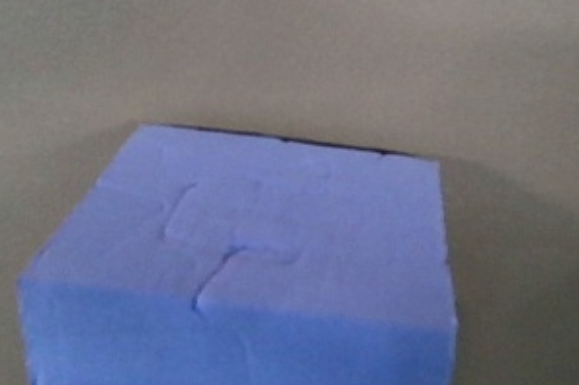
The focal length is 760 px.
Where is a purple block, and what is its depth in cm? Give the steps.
Pixel: (241, 315)
Endpoints: (26, 346), (452, 346)
Apparent size = 452 − 26 = 426 px
True size ≈ 6.1 cm
Depth = focal length × true size ÷ apparent size = 760 × 6.1 ÷ 426 = 10.9 cm
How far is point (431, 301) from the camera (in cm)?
10.9
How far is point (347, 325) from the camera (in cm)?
10.4
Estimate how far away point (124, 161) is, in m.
0.14
